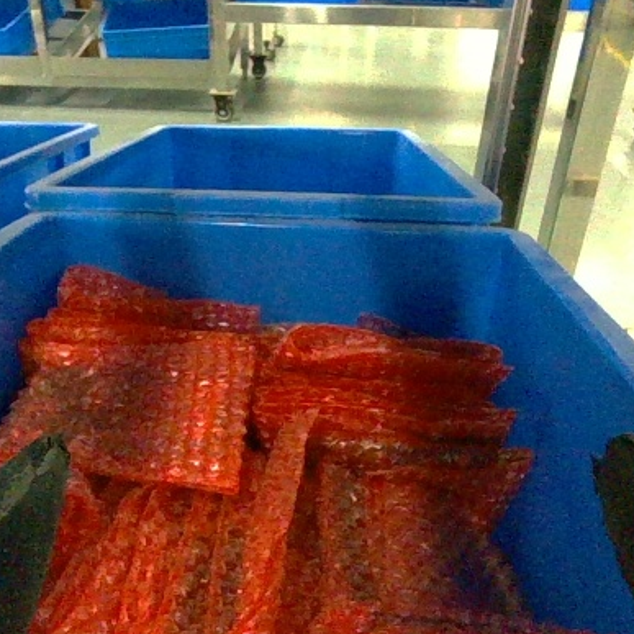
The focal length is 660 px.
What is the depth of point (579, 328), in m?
0.317
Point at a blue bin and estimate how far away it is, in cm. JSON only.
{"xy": [184, 169], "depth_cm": 90.2}
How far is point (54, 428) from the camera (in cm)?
35.3
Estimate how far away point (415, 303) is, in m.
0.485
